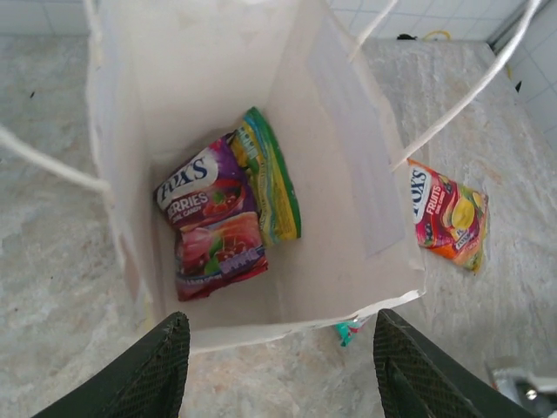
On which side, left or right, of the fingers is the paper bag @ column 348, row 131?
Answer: My answer: right.
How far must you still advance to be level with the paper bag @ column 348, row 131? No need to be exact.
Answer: 0.15 m forward.
